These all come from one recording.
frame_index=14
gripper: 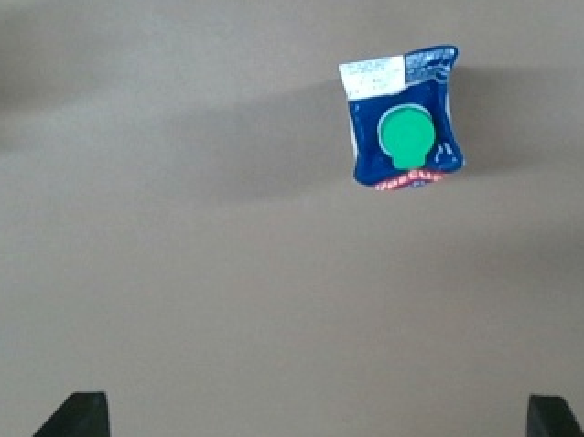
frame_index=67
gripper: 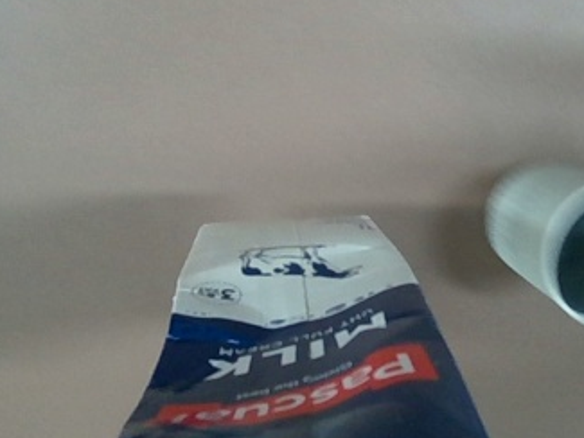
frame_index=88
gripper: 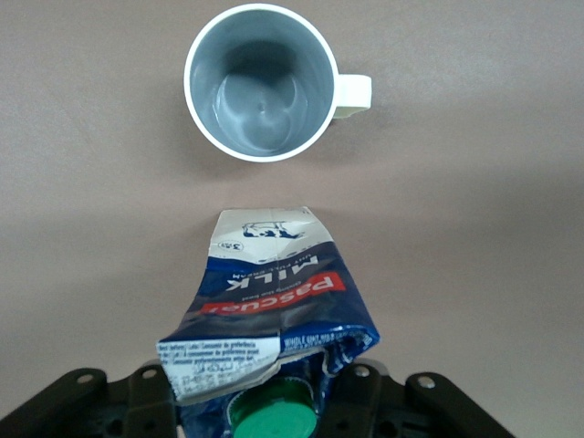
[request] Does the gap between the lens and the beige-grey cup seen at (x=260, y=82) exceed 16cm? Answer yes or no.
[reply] yes
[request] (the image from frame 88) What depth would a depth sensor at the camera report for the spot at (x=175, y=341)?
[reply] roughly 10.4cm
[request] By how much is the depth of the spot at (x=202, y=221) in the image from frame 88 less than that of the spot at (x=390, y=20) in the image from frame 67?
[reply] 12.7cm
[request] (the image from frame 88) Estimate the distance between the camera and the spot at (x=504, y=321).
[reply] roughly 33.1cm
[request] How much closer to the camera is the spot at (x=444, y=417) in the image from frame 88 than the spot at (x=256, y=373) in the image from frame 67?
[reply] 5.3cm
